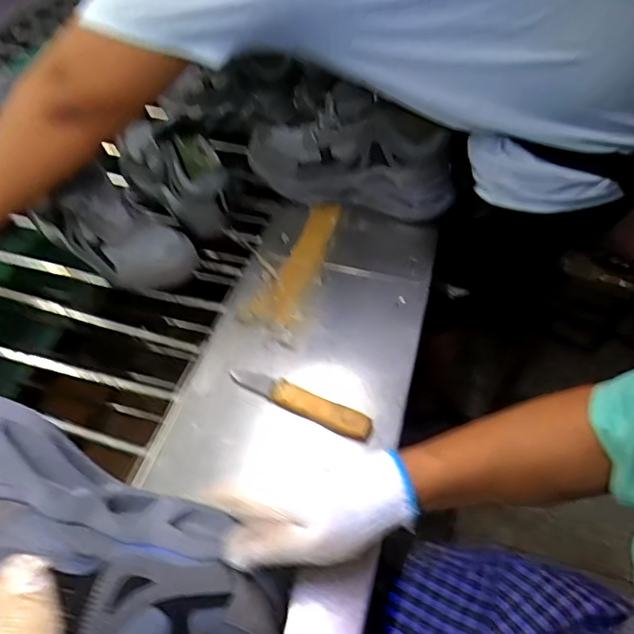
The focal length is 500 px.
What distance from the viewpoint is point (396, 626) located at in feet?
1.715

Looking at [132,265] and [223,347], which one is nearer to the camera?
[223,347]

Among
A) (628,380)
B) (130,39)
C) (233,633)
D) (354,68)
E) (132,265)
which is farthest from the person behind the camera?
(132,265)

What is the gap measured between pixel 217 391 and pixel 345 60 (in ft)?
1.242

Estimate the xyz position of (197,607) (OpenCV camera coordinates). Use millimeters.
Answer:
(-74, 181, 311)

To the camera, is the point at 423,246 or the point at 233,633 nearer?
the point at 233,633

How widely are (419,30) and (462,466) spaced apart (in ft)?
1.317

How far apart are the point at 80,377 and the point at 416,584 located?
0.457 metres

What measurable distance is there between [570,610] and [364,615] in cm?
21.9

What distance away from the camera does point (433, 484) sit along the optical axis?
39.3 centimetres

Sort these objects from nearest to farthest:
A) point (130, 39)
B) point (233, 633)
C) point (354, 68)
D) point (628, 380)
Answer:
point (233, 633) → point (628, 380) → point (130, 39) → point (354, 68)

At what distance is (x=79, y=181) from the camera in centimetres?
62.1

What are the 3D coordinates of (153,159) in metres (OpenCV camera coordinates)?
(-0.252, -0.243, 0.770)

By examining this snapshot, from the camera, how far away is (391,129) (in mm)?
627

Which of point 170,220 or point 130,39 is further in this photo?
point 170,220

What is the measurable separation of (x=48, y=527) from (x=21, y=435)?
5.2cm

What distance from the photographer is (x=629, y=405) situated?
387 mm

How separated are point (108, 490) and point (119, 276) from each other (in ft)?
1.333

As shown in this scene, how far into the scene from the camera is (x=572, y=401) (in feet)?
1.415

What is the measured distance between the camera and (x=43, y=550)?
0.840 ft

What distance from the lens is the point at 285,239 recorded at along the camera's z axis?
2.299 feet

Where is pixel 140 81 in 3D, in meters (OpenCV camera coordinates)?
(-0.177, -0.236, 0.500)

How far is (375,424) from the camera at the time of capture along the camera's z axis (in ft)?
1.736
